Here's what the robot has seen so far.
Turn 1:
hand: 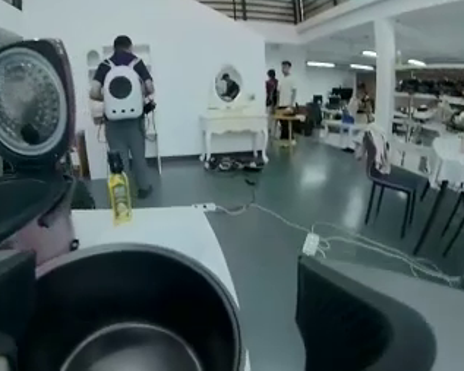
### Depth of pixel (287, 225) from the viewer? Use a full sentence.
Seen from the camera, pixel (287, 225) lies at a depth of 6.4 feet.

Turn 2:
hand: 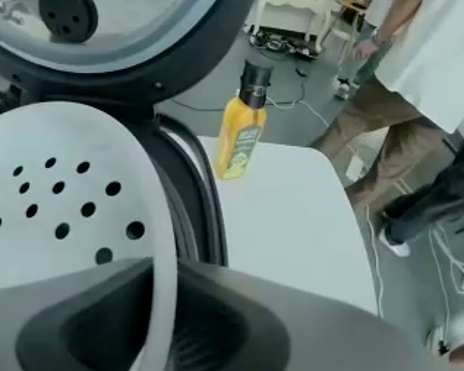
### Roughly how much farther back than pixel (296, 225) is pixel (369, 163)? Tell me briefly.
Relative to pixel (296, 225), pixel (369, 163) is further back by 4.3 feet.

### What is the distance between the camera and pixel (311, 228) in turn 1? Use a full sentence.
From the lens, pixel (311, 228) in turn 1 is about 6.3 feet away.

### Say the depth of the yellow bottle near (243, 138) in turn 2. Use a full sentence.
Relative to the camera, the yellow bottle near (243, 138) in turn 2 sits at a depth of 1.0 feet.

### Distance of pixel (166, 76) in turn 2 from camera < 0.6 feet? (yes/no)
yes

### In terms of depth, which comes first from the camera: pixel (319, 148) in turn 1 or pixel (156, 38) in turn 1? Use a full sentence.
The nearer to the camera, of pixel (319, 148) in turn 1 and pixel (156, 38) in turn 1, is pixel (156, 38) in turn 1.

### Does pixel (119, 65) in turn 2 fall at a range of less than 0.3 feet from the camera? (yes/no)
no

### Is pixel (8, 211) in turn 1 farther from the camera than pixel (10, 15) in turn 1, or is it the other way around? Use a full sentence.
Between pixel (8, 211) in turn 1 and pixel (10, 15) in turn 1, the greater distance from the camera belongs to pixel (10, 15) in turn 1.

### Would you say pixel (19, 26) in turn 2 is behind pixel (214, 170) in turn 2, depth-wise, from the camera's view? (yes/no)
no

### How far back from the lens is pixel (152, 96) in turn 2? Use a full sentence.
Pixel (152, 96) in turn 2 appears at a camera distance of 0.5 feet.

